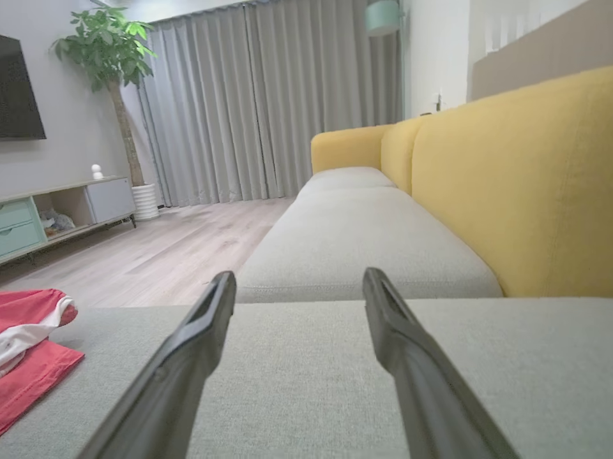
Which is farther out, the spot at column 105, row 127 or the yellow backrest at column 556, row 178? The spot at column 105, row 127
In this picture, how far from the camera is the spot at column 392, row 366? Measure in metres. 0.082 metres
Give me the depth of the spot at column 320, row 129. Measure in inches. 139.5 inches
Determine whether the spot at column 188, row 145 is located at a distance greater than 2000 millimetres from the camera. Yes
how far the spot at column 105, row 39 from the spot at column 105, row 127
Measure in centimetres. 76.2 centimetres
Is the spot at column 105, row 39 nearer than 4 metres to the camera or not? Yes
